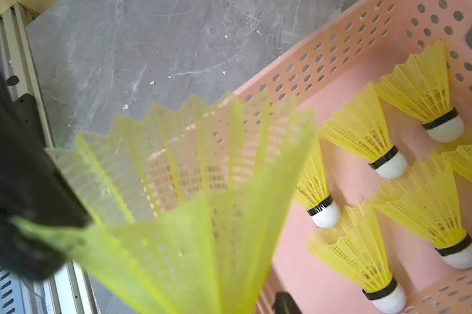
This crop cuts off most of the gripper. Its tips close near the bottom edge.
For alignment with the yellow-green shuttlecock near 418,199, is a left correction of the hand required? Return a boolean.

False

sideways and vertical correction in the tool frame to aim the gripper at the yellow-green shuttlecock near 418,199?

Right by 15.7 cm, down by 4.6 cm.

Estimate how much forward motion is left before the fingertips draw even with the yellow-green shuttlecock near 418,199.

Roughly 12.1 cm.

